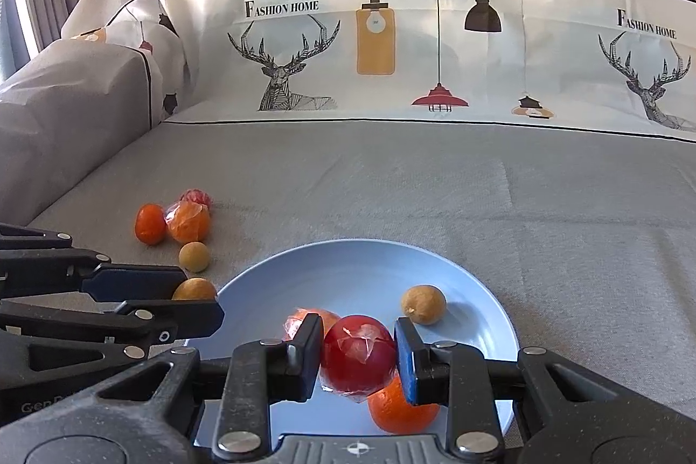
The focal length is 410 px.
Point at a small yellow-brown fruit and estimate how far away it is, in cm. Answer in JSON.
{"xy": [424, 303], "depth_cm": 24.7}
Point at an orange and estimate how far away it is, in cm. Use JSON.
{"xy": [391, 412], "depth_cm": 18.9}
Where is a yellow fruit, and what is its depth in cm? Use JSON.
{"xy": [196, 288], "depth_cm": 19.2}
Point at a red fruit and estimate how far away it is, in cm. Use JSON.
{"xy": [358, 352], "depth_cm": 12.2}
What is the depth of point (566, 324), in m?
0.251
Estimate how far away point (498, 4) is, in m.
0.519
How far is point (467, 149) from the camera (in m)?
0.449
